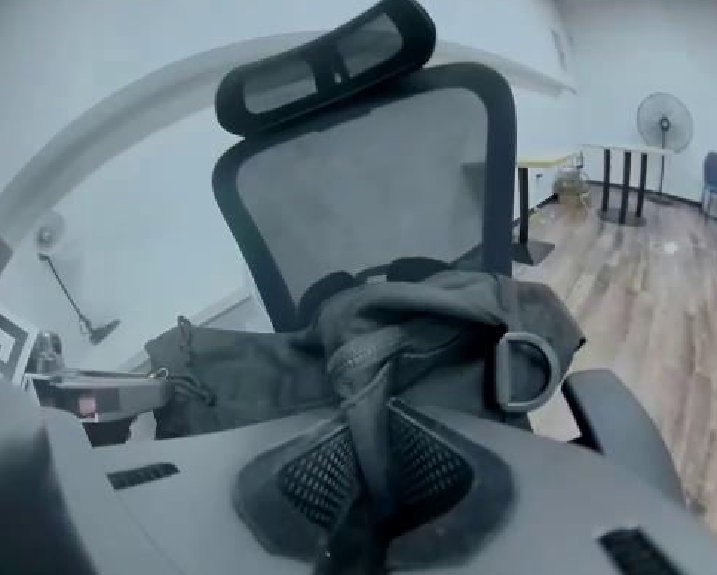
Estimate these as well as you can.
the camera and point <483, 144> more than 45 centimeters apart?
no
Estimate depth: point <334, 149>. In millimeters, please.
approximately 334 millimeters
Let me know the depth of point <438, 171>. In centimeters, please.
approximately 30.8 centimeters
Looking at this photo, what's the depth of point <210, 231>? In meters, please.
approximately 0.803 meters
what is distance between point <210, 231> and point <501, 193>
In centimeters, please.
approximately 95.8 centimeters
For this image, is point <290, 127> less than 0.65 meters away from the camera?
yes
